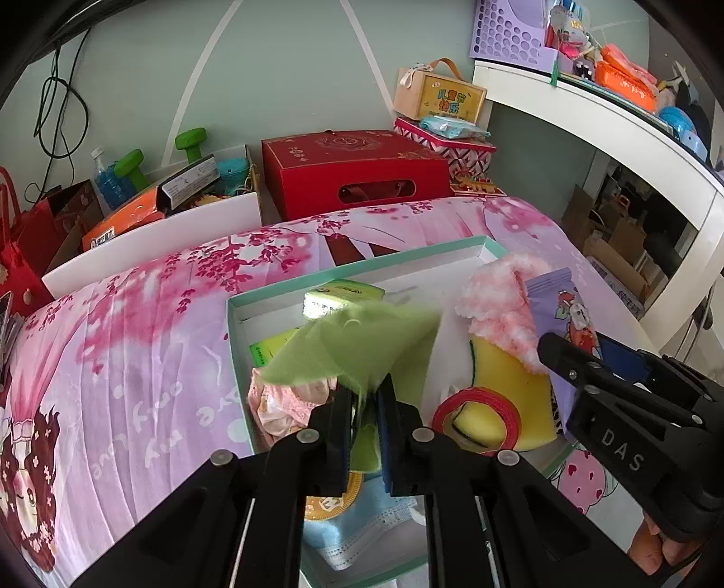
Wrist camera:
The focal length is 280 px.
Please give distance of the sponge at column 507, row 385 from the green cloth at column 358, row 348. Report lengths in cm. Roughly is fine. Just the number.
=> 14
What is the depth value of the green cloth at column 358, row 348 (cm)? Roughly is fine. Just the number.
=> 10
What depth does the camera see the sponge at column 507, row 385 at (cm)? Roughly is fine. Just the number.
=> 17
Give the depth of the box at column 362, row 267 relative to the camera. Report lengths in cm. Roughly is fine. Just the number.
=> 26
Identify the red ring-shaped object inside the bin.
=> It looks like a roll of red tape.
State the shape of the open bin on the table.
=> Rectangular
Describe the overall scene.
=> A black gripper holds a green cloth over an open bin with a green rim, which contains a yellow sponge, a fluffy pink item and other small things. The bin sits on a table covered with a pink and lilac patterned tablecloth. Boxes and assorted items are lined up against the wall, and a cluttered white shelf stands on the right.
